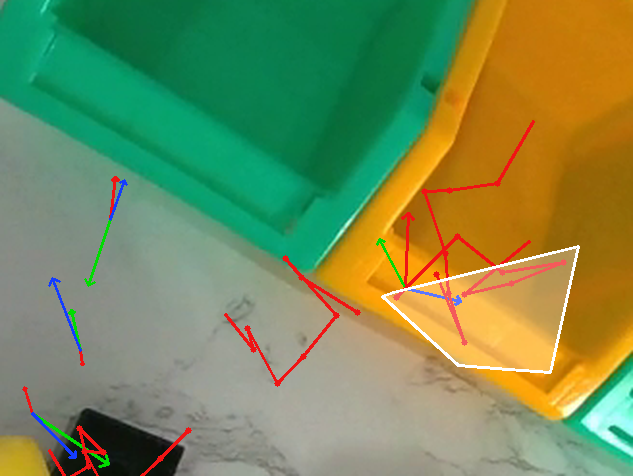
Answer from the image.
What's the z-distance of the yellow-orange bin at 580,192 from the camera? 35.1 centimetres.
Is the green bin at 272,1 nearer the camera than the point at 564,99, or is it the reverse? The green bin at 272,1.
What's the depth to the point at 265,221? 25.7 centimetres.
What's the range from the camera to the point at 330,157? 28.5 centimetres.
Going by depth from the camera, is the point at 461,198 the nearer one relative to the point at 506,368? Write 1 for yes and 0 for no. 0
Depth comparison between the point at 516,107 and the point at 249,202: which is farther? The point at 516,107.
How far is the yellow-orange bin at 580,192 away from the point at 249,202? 17.6 centimetres.
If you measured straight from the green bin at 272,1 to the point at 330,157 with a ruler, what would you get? 8.6 centimetres.
